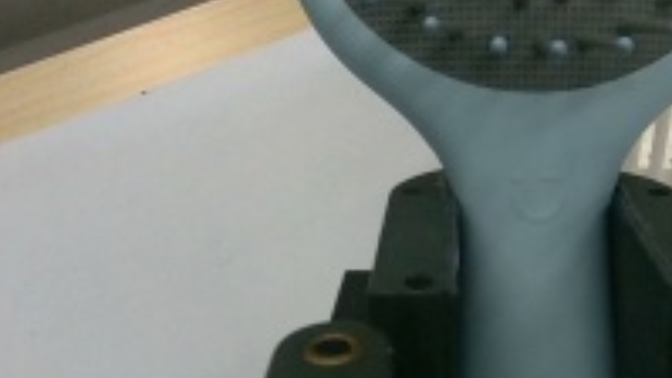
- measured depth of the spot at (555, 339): 8.8 centimeters
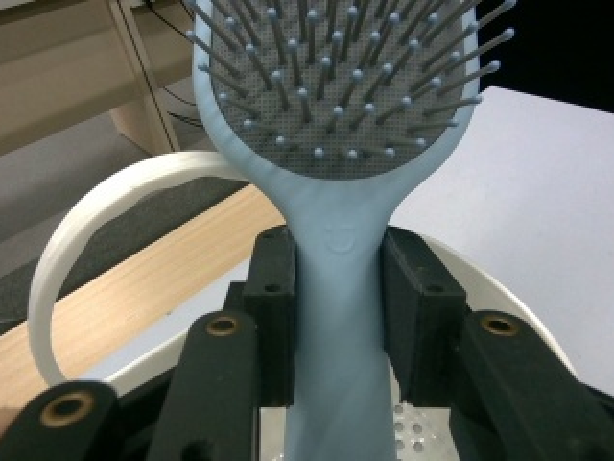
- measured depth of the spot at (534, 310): 24.6 centimeters
